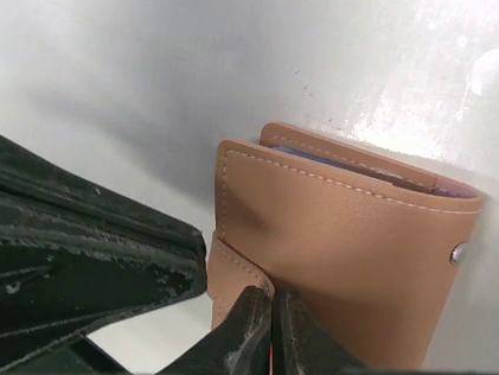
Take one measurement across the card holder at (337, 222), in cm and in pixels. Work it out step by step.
Physical size ≈ 7.8 cm
Opposite edges: (216, 215), (453, 278)
Apparent size = √((453 - 216)² + (278 - 215)²) = 245 px
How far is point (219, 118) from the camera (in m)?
0.165
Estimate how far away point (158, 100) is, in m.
0.177
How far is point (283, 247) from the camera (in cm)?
14.7
